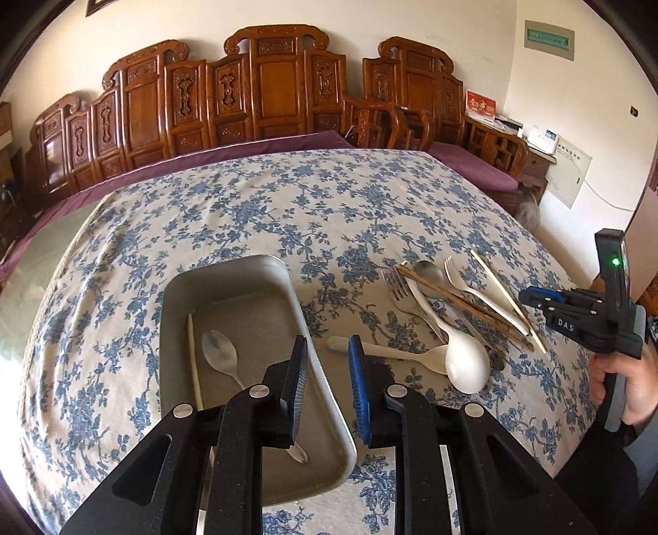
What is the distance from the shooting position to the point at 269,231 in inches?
13.98

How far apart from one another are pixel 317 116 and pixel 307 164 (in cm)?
78.3

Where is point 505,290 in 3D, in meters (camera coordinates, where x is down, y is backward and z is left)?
(0.015, -0.292, -0.248)

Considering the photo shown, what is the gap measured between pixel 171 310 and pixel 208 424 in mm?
177

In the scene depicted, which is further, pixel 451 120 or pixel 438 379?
pixel 451 120

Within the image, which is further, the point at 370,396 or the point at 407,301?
the point at 407,301

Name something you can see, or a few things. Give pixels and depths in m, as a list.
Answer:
- metal fork (397, 288): 0.292 m
- cream spoon (391, 352): 0.229 m
- big white ladle-shaped spoon (467, 364): 0.201 m
- metal spoon (220, 354): 0.207 m
- cream plastic fork (477, 294): 0.283 m

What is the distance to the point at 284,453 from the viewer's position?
6.46 inches

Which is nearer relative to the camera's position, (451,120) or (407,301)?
(407,301)

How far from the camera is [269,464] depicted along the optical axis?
156mm

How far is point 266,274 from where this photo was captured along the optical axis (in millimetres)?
252

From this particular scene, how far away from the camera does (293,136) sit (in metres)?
1.113

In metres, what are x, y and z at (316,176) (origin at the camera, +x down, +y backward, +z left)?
(-0.217, -0.499, 0.026)

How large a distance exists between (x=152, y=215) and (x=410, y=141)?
0.914 meters

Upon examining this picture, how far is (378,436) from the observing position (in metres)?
0.063

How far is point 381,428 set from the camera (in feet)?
0.214

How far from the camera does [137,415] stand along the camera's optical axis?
16.3 cm

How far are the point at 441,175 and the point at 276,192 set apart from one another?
42.4cm
